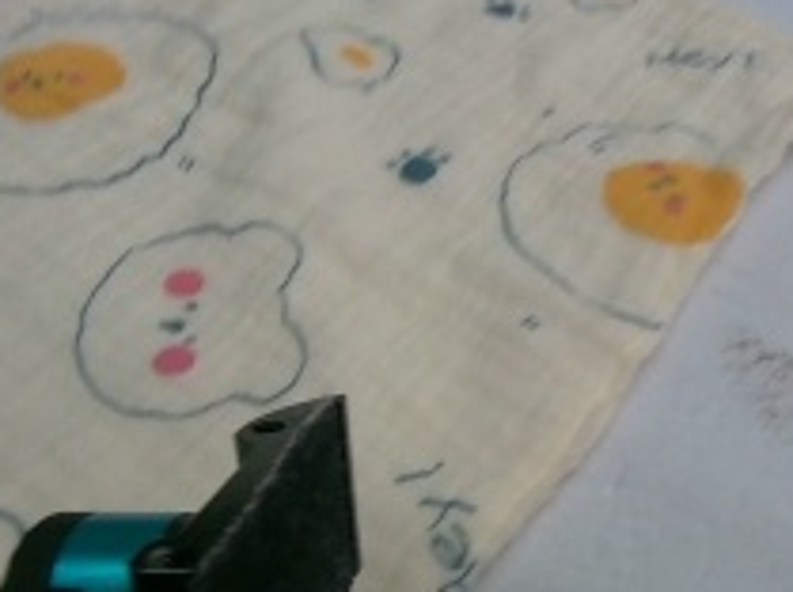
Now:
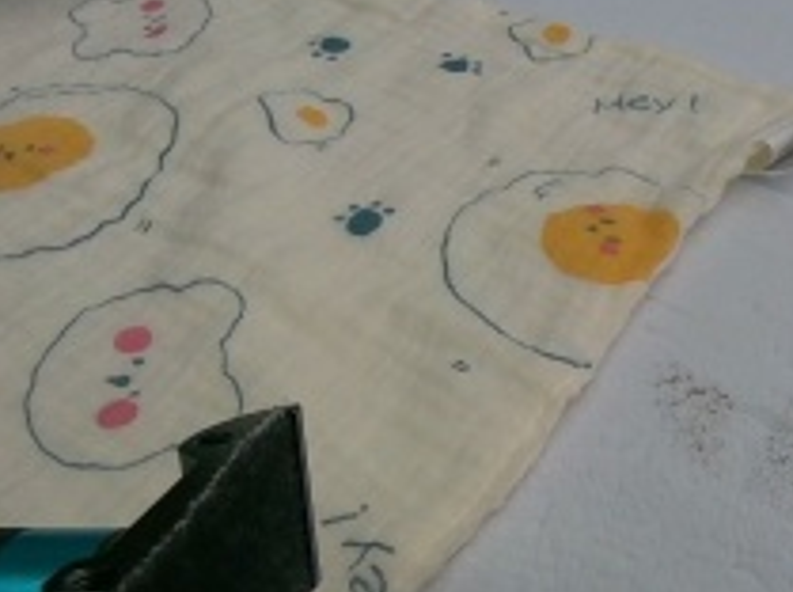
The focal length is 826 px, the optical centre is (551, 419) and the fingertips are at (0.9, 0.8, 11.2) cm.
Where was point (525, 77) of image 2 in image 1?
[574, 26]
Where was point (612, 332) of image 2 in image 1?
[681, 293]
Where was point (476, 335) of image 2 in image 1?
[543, 292]
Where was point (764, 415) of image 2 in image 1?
out of view
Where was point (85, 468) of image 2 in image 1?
[145, 416]
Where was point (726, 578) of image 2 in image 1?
out of view
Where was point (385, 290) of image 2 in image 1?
[445, 241]
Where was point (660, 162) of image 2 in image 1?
[719, 121]
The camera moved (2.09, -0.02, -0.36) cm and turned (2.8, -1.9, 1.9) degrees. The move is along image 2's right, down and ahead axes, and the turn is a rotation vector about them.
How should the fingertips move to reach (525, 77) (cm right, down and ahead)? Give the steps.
Match in image 1: (574, 26)
Lens distortion: small
Corrected for the turn = (574, 26) rotated by (-2.8, 1.9, -1.9) degrees = (589, 73)
Disparity in x = 589 - 525 = 64 px
Pixels from centre = 589 - 551 = 38 px
Depth = (focal length * move right - pixels from centre * move ahead) / disparity = (826 * 2.09 - 38 * (-0.36)) / 64 = (1726.34 - (-13.68)) / 64 = 1740.02 / 64 = 27.2 cm
Right of the camera = (x - centre x) * depth / focal length = (525 - 551) * 27.2 / 826 = -0.9 cm
Down from the camera = (y - centre y) * depth / focal length = (77 - 419) * 27.2 / 826 = -11.3 cm
From the fingertips = (right, down, depth) - fingertips = (-0.9, -11.3, 27.2) - (0.9, 0.8, 11.2) = (-1.8, -12.1, 16.0) cm
If I closed now, would that point be between the fingertips? no
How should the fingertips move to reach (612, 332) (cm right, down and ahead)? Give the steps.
Match in image 1: (681, 293)
Lens distortion: small
Corrected for the turn = (681, 293) rotated by (-2.8, 1.9, -1.9) degrees = (705, 329)
Disparity in x = 705 - 612 = 93 px
Pixels from centre = 705 - 551 = 154 px
Depth = (focal length * move right - pixels from centre * move ahead) / disparity = (826 * 2.09 - 154 * (-0.36)) / 93 = (1726.34 - (-55.44)) / 93 = 1781.78 / 93 = 19.2 cm
Right of the camera = (x - centre x) * depth / focal length = (612 - 551) * 19.2 / 826 = 1.4 cm
Down from the camera = (y - centre y) * depth / focal length = (332 - 419) * 19.2 / 826 = -2.0 cm
From the fingertips = (right, down, depth) - fingertips = (1.4, -2.0, 19.2) - (0.9, 0.8, 11.2) = (0.5, -2.8, 8.0) cm
If I closed now, would that point be between the fingertips? no
